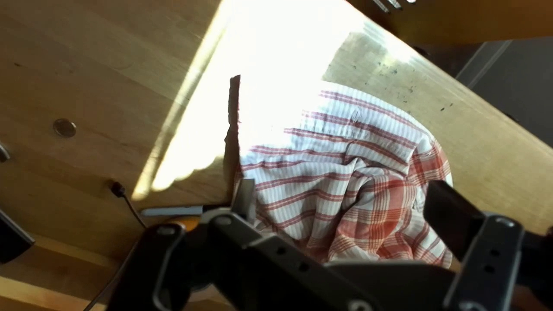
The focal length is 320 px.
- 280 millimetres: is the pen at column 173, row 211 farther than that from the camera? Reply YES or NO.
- YES.
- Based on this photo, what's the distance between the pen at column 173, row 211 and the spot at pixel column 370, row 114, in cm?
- The vector from the pen at column 173, row 211 to the spot at pixel column 370, row 114 has a length of 29.5 centimetres.
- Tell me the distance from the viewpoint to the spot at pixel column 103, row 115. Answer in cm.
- Seen from the camera, the spot at pixel column 103, row 115 lies at a depth of 38.2 centimetres.
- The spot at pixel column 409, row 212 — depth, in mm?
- In camera coordinates, the spot at pixel column 409, row 212 has a depth of 429 millimetres.
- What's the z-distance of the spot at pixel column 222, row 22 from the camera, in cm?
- The z-distance from the camera to the spot at pixel column 222, row 22 is 34.3 centimetres.
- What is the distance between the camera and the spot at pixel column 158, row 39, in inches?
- The depth of the spot at pixel column 158, row 39 is 13.6 inches.
